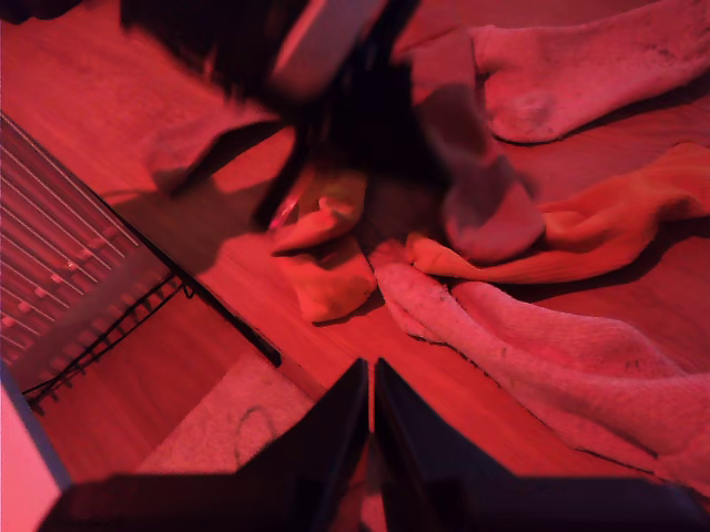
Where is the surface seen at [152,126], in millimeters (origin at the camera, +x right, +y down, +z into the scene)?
(-207, -140, 497)

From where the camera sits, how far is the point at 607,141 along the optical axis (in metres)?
0.343

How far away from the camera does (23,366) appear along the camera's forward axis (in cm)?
125.9

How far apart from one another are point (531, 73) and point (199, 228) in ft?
0.918

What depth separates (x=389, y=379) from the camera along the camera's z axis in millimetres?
115

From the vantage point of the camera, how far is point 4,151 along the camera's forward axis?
39.17 inches

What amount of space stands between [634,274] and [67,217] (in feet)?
3.953

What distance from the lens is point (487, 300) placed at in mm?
252

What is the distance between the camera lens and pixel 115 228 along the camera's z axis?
1250mm

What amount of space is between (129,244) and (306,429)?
1.345m

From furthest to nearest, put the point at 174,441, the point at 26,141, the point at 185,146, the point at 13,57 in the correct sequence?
the point at 174,441
the point at 26,141
the point at 13,57
the point at 185,146

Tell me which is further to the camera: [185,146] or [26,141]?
[26,141]

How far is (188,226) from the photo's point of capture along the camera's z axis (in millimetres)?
405

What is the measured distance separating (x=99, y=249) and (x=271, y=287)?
1071 mm

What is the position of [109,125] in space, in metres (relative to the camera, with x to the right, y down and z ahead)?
(-0.260, -0.147, 0.519)

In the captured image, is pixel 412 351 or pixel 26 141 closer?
pixel 412 351

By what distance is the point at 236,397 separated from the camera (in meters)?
1.182

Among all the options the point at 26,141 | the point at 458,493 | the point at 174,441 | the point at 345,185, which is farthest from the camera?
the point at 174,441

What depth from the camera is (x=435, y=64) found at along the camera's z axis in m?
0.408

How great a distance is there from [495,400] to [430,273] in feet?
0.248

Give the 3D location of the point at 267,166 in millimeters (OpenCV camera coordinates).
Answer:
(-80, -86, 422)

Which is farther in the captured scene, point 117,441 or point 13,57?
point 117,441

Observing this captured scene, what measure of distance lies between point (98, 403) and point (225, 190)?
1.106 metres
